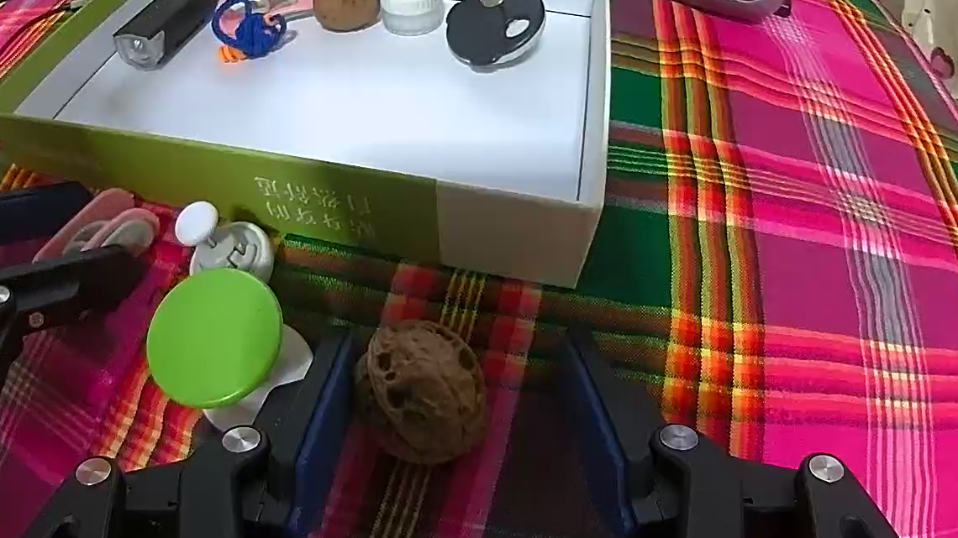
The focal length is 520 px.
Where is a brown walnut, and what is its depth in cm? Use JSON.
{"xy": [422, 390], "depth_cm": 9.6}
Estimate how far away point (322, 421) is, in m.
0.083
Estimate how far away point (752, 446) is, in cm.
10.5
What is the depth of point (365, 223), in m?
0.132
